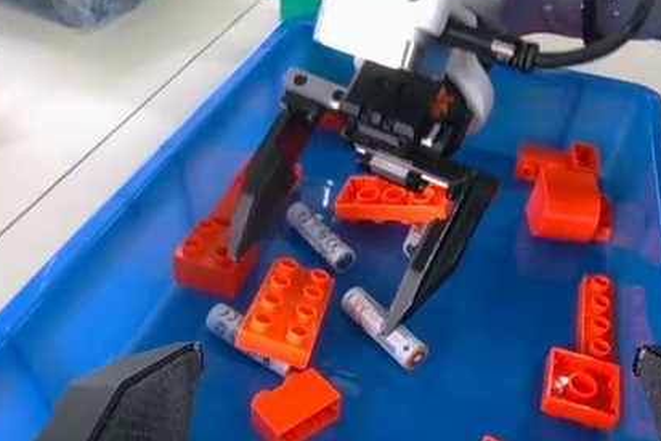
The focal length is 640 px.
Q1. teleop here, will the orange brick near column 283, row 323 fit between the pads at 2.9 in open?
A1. yes

